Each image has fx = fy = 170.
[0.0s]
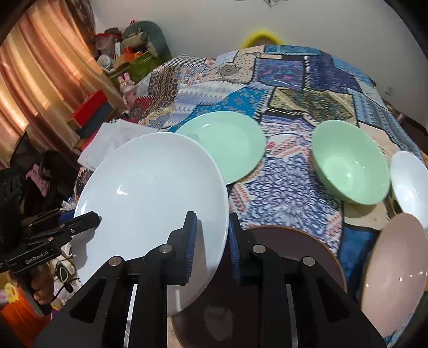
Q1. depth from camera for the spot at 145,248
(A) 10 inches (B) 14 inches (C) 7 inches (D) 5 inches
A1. D

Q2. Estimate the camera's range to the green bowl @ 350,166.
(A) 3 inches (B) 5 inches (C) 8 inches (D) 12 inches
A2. C

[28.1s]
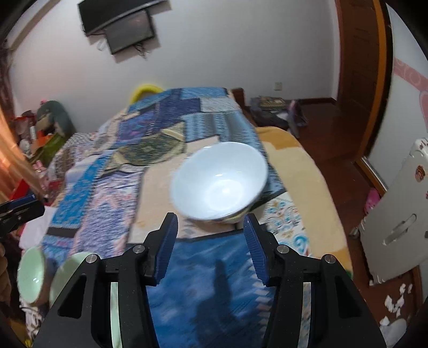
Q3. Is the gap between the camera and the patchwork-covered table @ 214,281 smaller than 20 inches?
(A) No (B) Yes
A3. B

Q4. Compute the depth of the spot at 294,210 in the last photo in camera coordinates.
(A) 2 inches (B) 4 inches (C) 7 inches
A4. C

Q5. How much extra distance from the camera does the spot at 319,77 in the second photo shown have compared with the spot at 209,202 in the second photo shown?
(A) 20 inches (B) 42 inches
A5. B

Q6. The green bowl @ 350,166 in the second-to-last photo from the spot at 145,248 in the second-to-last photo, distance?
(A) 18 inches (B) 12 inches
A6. B

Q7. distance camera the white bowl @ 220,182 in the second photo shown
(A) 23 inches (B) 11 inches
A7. B

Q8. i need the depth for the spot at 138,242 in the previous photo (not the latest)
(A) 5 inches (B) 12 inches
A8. A

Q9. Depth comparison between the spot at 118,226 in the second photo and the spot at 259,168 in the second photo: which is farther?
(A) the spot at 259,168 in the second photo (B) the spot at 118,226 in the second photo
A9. B

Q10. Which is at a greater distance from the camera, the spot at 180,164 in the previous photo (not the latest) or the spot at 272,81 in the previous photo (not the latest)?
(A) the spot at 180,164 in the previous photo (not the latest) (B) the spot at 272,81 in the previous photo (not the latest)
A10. B

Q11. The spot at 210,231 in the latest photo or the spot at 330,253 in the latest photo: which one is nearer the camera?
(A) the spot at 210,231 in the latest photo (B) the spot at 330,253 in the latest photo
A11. B

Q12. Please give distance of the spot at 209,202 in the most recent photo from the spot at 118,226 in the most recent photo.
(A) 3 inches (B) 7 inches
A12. B

